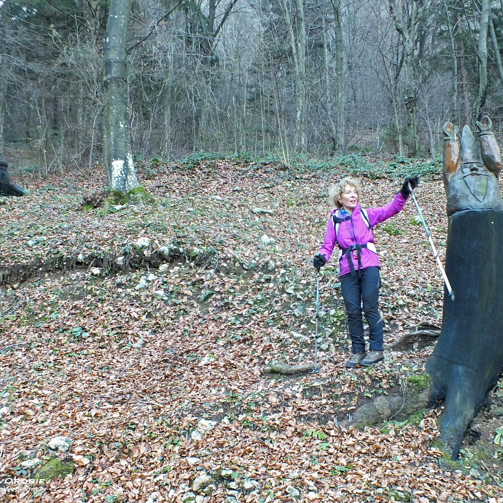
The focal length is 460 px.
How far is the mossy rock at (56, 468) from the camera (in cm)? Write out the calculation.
Endpoints: (34, 474), (74, 469)
True size ~ 31.4 cm
Size in pixels = sqrt((74 - 34)**2 + (474 - 469)**2) = 40 px
Distance from the camera = focal length * true size / size in pixels = 460 * 31.4 / 40 = 361.1 cm
